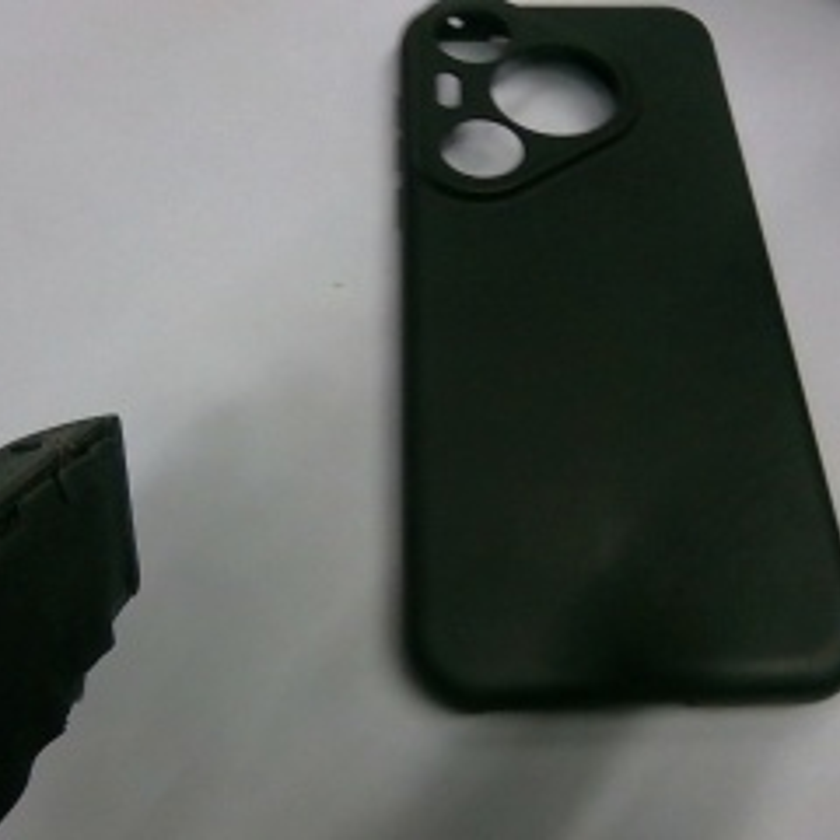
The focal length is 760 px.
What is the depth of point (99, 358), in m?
0.155
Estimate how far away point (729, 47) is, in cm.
19.6
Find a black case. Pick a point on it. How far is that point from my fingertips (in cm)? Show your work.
Where the fingertips would meet: pixel (499, 471), depth ≈ 11.4 cm
Black case: pixel (628, 575), depth ≈ 12.9 cm
Ahead = object depth − fingertip depth = 12.9 − 11.4 = 1.5 cm
Right of the fingertips ≈ 2.3 cm
Down from the fingertips ≈ 1.9 cm
Distance = √(ahead² + right² + down²) = √(1.5² + 2.3² + 1.9²) = 3.3 cm
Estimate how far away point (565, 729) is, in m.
0.127
